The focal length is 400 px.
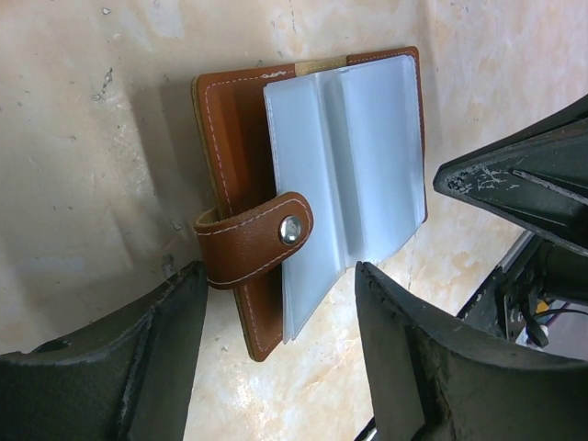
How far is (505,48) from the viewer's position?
0.32m

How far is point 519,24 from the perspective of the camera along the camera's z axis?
1.082ft

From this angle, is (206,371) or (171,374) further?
(206,371)

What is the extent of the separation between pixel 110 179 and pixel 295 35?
0.10 meters

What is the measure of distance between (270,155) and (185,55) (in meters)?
0.05

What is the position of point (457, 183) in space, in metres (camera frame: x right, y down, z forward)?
(0.083, -0.019, 0.205)

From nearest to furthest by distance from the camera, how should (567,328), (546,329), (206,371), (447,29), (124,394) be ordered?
(124,394) → (206,371) → (447,29) → (546,329) → (567,328)

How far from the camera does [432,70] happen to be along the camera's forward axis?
0.812ft

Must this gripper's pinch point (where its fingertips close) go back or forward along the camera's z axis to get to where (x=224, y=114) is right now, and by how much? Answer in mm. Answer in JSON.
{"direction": "back", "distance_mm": 26}

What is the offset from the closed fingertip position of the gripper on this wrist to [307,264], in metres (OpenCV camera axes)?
(0.011, -0.002, 0.006)

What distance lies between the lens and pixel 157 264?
0.460ft

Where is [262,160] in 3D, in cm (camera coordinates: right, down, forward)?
(-1.1, -2.1, 13.9)

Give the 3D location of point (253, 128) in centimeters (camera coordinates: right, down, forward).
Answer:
(-1.4, -3.1, 13.4)

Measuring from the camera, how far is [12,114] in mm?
105

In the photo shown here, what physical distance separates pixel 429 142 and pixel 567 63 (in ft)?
0.95

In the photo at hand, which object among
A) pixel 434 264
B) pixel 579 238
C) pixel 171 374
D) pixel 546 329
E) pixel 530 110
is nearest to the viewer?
pixel 171 374

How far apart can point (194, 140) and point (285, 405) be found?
136 mm

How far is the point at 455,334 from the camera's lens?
0.08m

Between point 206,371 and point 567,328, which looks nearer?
point 206,371

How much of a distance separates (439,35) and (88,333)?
0.26 m

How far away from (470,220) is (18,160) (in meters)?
0.30

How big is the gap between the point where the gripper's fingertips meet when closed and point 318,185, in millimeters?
39

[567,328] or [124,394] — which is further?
[567,328]

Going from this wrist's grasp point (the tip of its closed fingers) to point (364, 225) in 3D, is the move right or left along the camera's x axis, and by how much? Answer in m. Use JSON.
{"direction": "right", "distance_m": 0.038}

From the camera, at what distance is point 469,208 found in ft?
1.01

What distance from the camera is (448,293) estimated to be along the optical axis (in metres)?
0.30

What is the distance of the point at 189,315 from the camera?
122 mm
